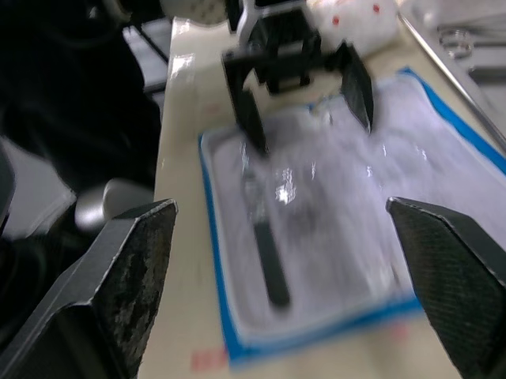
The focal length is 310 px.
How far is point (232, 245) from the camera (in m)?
0.19
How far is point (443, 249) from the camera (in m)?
0.07
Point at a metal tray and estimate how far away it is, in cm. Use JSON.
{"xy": [422, 16], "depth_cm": 31.2}
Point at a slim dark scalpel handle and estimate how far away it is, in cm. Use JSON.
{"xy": [274, 279], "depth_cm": 17.4}
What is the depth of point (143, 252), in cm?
7.1
